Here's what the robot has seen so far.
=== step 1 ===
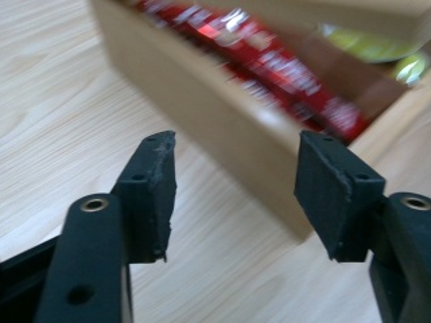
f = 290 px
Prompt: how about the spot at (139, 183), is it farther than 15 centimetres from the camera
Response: No.

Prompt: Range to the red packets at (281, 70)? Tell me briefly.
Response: That's 17.9 centimetres.

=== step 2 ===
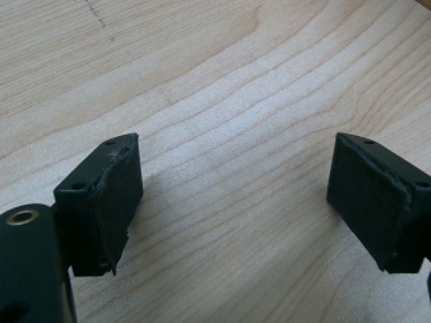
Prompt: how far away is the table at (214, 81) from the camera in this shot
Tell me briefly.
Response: 12.7 centimetres from the camera.

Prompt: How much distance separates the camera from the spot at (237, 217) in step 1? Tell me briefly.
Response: Maybe 19.2 centimetres.

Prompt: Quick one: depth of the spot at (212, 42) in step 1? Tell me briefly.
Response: Its depth is about 18.1 centimetres.

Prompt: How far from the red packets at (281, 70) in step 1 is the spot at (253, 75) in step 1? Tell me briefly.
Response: The distance is about 1.7 centimetres.

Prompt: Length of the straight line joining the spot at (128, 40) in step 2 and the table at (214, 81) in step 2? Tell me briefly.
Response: approx 4.7 centimetres

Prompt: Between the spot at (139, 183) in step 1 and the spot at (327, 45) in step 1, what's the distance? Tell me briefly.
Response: 15.8 centimetres or so.

